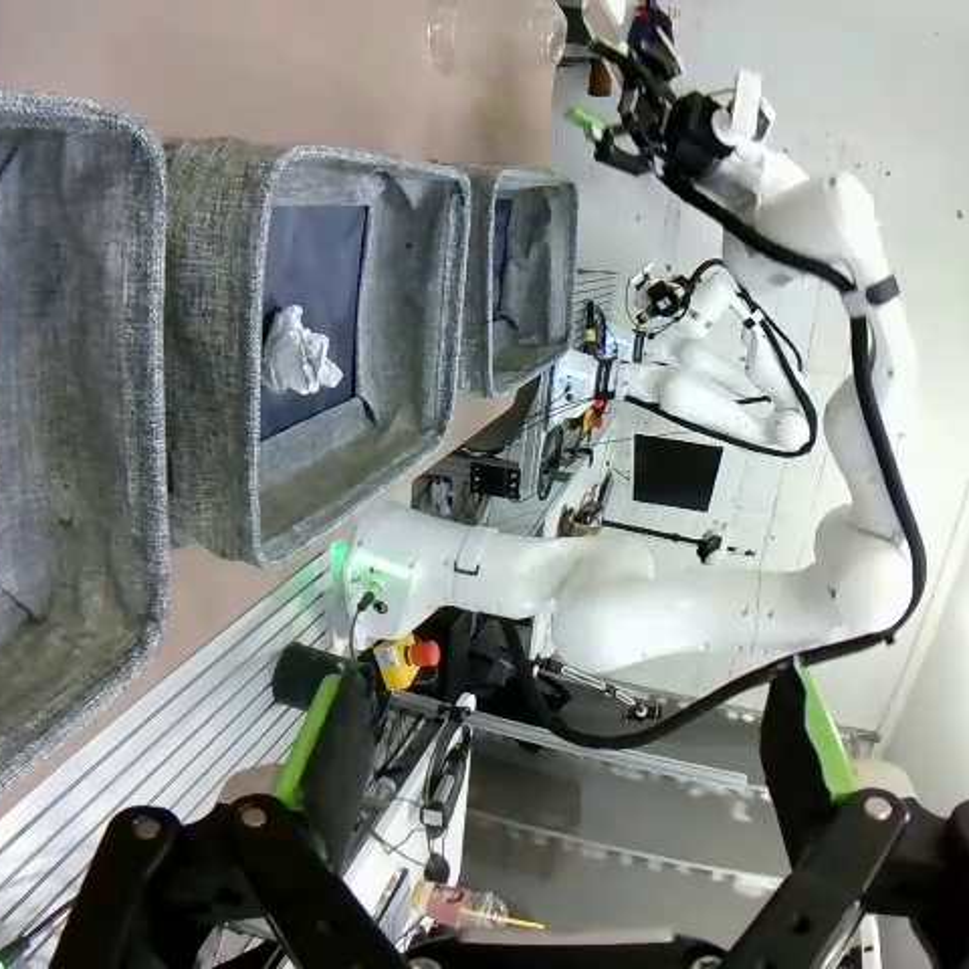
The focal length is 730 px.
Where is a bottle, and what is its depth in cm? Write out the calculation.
Location: (400, 657)
Edge pixels: (381, 670), (438, 651)
Size in pixels = √((438 − 381)² + (670 − 651)²) = 60 px
Actual size ≈ 9.1 cm
Distance from the camera = focal length × actual size ÷ size in pixels = 730 × 9.1 ÷ 60 = 110.7 cm
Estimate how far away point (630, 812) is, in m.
3.578
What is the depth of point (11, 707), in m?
0.232
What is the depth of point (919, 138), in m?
2.749
